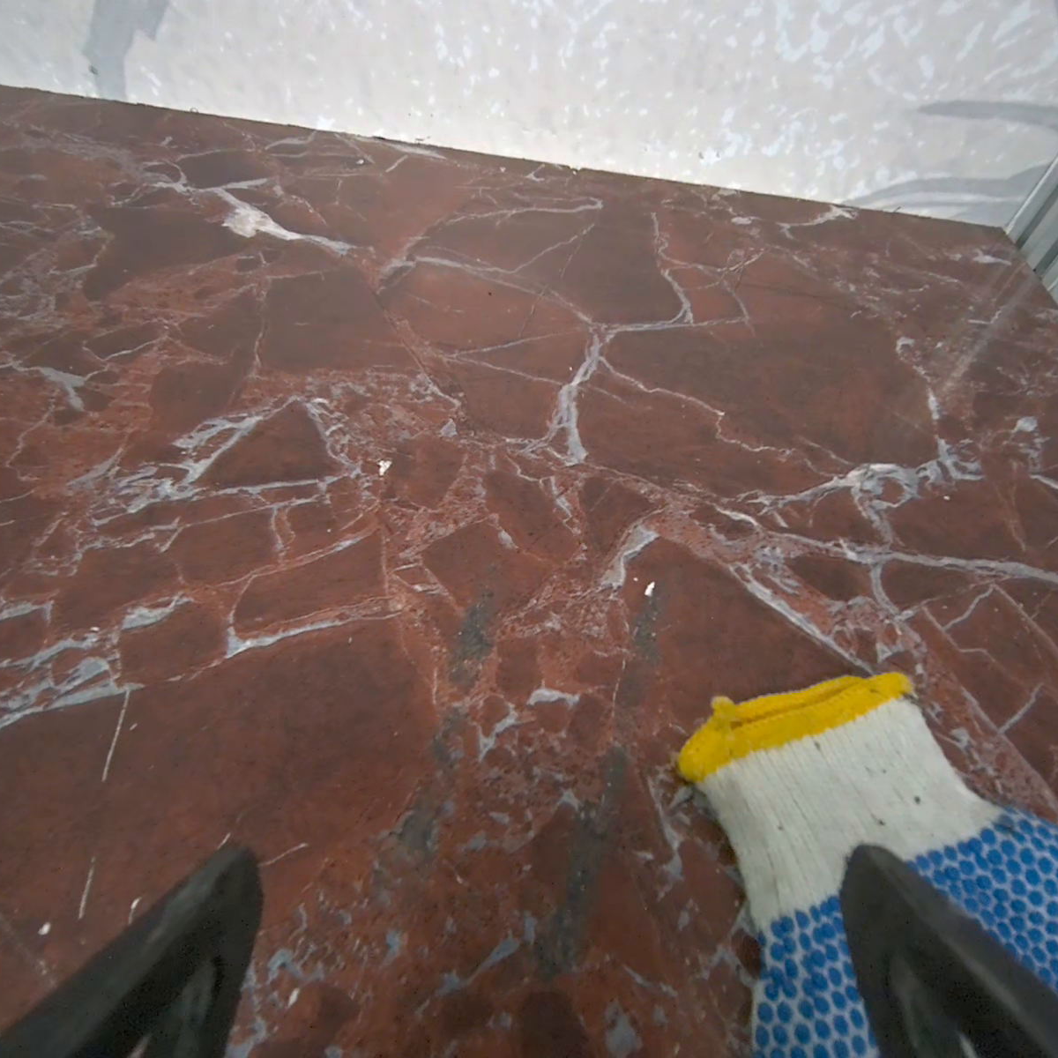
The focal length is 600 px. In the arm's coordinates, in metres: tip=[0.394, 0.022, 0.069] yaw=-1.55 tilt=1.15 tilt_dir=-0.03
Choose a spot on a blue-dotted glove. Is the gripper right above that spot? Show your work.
Blue-dotted glove: at (865, 807)
Spot straight below the gripper: (522, 930)
Error right in the image: about 0.091 m
Error up in the image: about 0.027 m
Image right, in the arm's axes = (cos(yaw), sin(yaw)) = (cos(-1.55), sin(-1.55)) = (0.021, -1.000)
Image up, in the arm's axes = (-sin(yaw), cos(yaw)) = (1.000, 0.021)
Move = error right * image right + error up * image up = 0.091 * (0.021, -1.000) + 0.027 * (1.000, 0.021) = (0.029, -0.090) m
Target = tip + move = (0.394, 0.022) + (0.029, -0.090) = (0.423, -0.068) m
Distance to move = sqrt(0.029^2 + (-0.090)^2) = 0.095 m
Lined up (within 0.02 m)? 0.095 >= 0.02, so no
